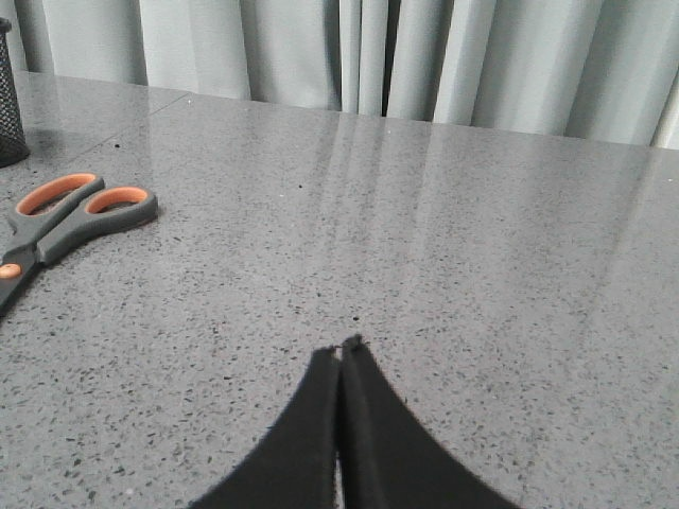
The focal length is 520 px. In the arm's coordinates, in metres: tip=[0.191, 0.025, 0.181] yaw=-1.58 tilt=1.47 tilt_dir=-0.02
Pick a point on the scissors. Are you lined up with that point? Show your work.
Scissors: at (65, 212)
Spot straight below the gripper: below the picture
Error right in the picture ≈ -0.160 m
Error up in the picture ≈ 0.200 m
Picture right, in the arm's axes = (cos(yaw), sin(yaw)) = (cos(-1.58), sin(-1.58)) = (-0.009, -1.000)
Picture up, in the arm's axes = (-sin(yaw), cos(yaw)) = (1.000, -0.009)
Move = error right * picture right + error up * picture up = -0.160 * (-0.009, -1.000) + 0.200 * (1.000, -0.009) = (0.201, 0.158) m
New position = tip + move = (0.191, 0.025) + (0.201, 0.158) = (0.392, 0.183) m
Distance to move = sqrt(0.201^2 + 0.158^2) = 0.256 m
Lined up (within 0.02 m)? 0.256 >= 0.02, so no
